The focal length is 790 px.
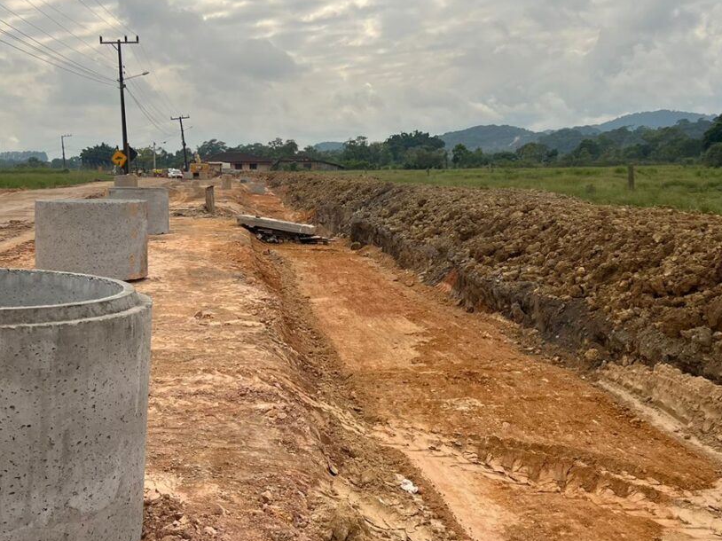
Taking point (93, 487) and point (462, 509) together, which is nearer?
point (93, 487)

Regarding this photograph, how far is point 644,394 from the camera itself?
9.12 metres

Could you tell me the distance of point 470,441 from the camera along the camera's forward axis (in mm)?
7688

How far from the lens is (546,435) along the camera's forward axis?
787cm

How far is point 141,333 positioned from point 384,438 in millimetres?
4322

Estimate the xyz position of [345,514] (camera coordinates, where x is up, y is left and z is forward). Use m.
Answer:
(-1.48, 0.10, 4.85)

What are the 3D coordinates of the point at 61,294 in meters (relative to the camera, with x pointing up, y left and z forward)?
(-0.15, 1.79, 4.65)

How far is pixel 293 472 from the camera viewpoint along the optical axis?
5339mm

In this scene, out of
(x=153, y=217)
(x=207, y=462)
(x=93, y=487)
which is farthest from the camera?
(x=153, y=217)

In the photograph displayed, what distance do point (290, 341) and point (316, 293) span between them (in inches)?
208

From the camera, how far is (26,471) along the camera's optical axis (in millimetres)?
3204

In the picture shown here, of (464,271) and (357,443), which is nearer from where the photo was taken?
(357,443)

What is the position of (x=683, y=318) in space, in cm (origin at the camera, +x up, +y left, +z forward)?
(-56, -378, 939)

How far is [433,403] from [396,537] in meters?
3.69

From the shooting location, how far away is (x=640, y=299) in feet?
34.0

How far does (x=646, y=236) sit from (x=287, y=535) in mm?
8848

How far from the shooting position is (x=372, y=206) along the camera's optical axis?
27.5 m

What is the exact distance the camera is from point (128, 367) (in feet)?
11.8

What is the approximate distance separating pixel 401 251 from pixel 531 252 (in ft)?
19.6

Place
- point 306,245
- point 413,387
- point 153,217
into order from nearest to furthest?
1. point 413,387
2. point 153,217
3. point 306,245

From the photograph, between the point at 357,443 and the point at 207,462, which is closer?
the point at 207,462

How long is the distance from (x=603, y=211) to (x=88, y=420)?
42.3 ft

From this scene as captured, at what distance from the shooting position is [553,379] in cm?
993
